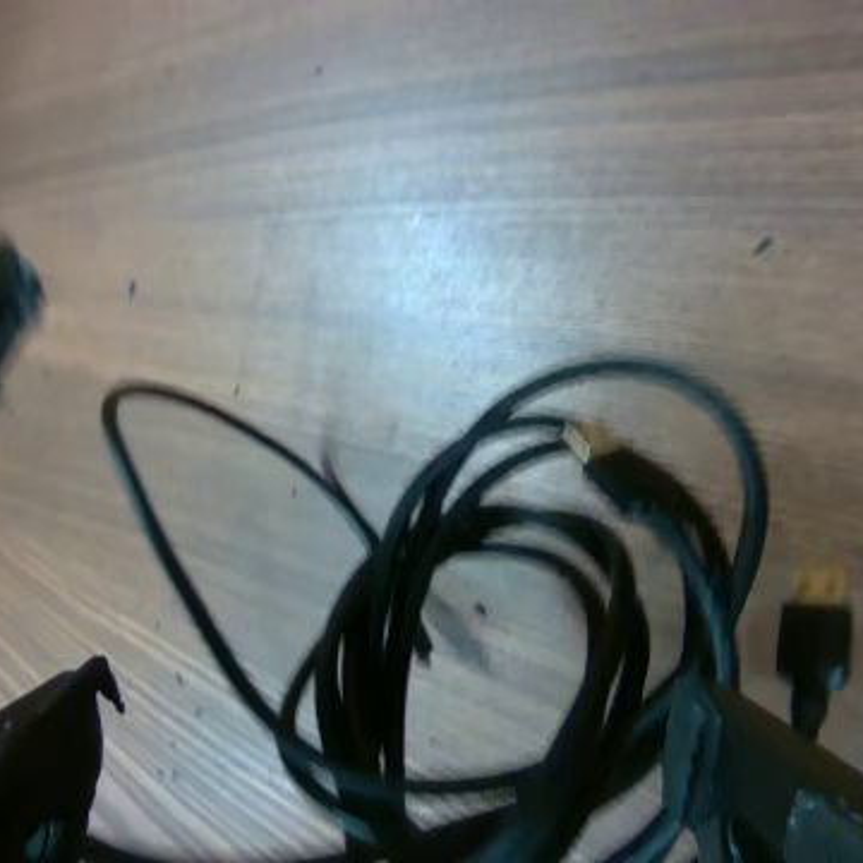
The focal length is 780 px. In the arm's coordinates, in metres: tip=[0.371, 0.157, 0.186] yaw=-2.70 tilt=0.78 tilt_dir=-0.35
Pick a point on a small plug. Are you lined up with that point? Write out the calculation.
Small plug: pixel (816, 612)
Going straight down, the gripper lands at: (740, 585)
Offset right in the picture ≈ 0.022 m
Offset up in the picture ≈ -0.008 m
Picture right, in the arm's axes = (cos(yaw), sin(yaw)) = (cos(-2.70), sin(-2.70)) = (-0.904, -0.427)
Picture up, in the arm's axes = (-sin(yaw), cos(yaw)) = (0.427, -0.904)
Move = offset right * picture right + offset up * picture up = 0.022 * (-0.904, -0.427) + (-0.008) * (0.427, -0.904) = (-0.023, -0.002) m
Goal = tip + move = (0.371, 0.157) + (-0.023, -0.002) = (0.348, 0.155) m
Length of the move = sqrt((-0.023)^2 + (-0.002)^2) = 0.023 m
Lined up (within 0.02 m)? 0.023 >= 0.02, so no
